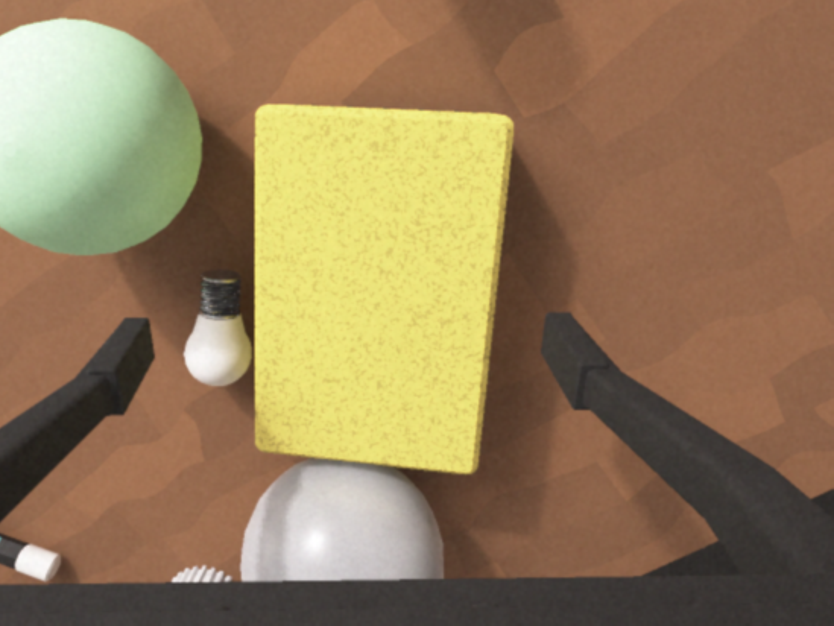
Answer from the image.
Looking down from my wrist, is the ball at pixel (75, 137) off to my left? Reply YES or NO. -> YES
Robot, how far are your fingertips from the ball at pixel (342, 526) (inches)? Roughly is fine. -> 2in
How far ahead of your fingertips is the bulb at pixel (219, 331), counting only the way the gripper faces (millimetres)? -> 36mm
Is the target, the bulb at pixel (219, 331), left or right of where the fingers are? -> left
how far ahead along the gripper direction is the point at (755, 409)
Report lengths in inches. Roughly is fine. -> 1in
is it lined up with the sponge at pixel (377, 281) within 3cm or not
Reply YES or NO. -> YES
